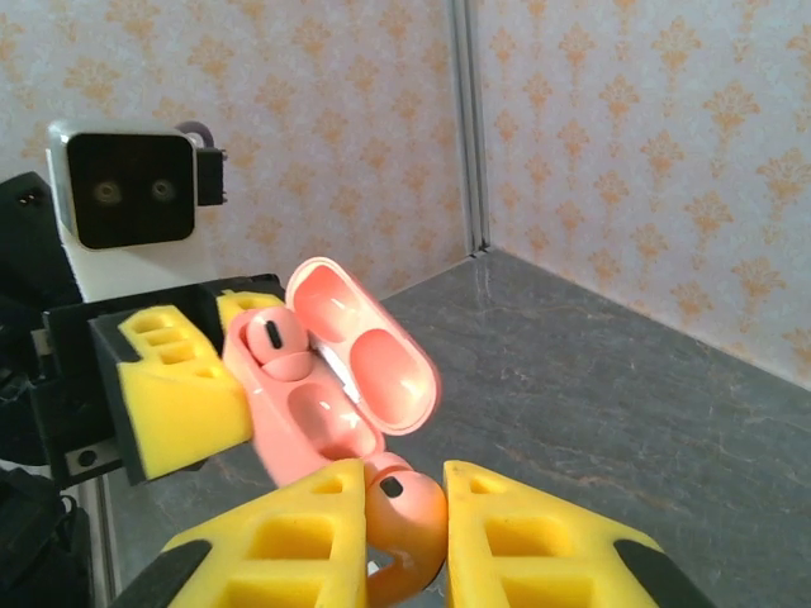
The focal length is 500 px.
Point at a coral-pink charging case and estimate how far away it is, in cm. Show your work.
Pixel: (370, 389)
Opposite edges: (253, 433), (392, 319)
Size in the image = √((392 − 253)² + (433 − 319)²) = 180 px
Actual size ≈ 4.9 cm
Distance from the camera = focal length × actual size / size in the image = 500 × 4.9 / 180 = 13.6 cm
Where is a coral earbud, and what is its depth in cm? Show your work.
Pixel: (276, 341)
Opposite edges: (258, 312), (303, 378)
Size in the image = √((303 − 258)² + (378 − 312)²) = 80 px
Actual size ≈ 2.2 cm
Distance from the camera = focal length × actual size / size in the image = 500 × 2.2 / 80 = 13.8 cm
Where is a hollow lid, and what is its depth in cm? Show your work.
Pixel: (359, 338)
Opposite edges: (333, 369), (391, 318)
Size in the image = √((391 − 333)² + (369 − 318)²) = 77 px
Actual size ≈ 2.2 cm
Distance from the camera = focal length × actual size / size in the image = 500 × 2.2 / 77 = 14.3 cm
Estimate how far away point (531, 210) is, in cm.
86.7
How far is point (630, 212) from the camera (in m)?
0.69
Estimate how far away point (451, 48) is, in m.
0.83
